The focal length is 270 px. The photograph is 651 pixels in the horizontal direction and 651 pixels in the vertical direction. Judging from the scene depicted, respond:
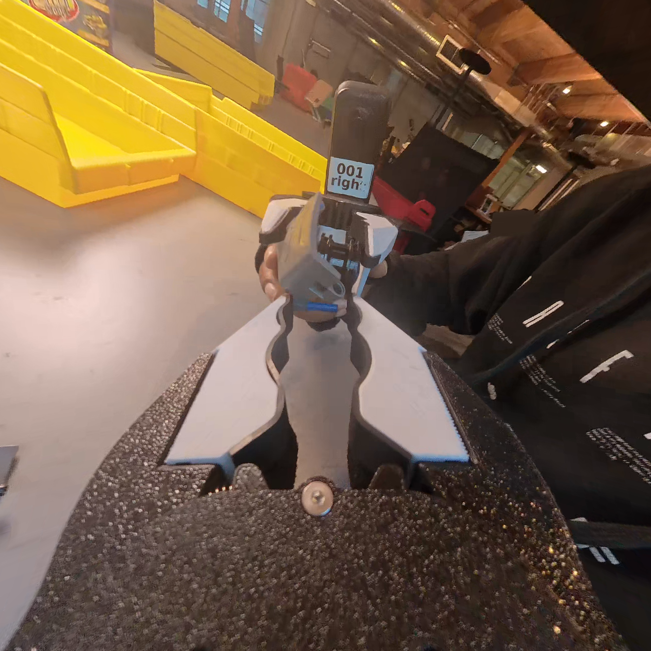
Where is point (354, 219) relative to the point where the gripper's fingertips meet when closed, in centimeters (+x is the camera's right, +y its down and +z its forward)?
(2.1, -6.1, 4.2)

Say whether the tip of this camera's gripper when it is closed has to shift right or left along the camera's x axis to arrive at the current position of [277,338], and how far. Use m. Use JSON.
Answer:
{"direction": "left", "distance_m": 0.018}

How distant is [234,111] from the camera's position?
53.7 centimetres

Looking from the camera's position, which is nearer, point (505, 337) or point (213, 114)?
point (505, 337)

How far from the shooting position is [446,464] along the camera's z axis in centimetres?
6.2

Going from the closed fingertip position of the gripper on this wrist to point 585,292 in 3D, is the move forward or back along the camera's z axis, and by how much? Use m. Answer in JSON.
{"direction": "forward", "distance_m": 0.079}

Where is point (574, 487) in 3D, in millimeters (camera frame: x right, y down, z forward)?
(155, 101, 170)

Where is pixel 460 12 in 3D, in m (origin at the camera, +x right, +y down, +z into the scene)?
(2.115, -4.902, 4.275)

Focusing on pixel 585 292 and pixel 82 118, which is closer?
pixel 585 292

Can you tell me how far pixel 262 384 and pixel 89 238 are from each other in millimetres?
285

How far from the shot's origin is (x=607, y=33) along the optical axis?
2752 millimetres

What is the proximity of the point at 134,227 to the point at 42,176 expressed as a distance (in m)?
0.075

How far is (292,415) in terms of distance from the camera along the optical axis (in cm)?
22.5

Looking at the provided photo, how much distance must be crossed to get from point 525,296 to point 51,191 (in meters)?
0.470

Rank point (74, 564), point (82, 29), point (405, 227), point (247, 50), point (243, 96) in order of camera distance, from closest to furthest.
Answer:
point (74, 564) < point (82, 29) < point (243, 96) < point (405, 227) < point (247, 50)

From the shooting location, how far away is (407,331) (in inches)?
15.91

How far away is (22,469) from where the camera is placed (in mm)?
133

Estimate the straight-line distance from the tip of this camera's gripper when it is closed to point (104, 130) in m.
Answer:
0.476

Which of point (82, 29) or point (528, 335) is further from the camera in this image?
point (82, 29)

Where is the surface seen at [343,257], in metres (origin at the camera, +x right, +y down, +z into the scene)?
(0.009, -0.032, 0.129)

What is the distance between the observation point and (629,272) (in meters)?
0.211

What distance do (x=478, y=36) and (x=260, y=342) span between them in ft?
22.489

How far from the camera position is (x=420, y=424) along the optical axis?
0.071 metres

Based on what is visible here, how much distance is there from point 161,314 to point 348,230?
17.4 centimetres

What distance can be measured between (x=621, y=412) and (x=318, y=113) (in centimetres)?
335.7

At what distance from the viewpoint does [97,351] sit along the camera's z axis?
0.188 m

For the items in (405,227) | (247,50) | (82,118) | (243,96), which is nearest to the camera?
(82,118)
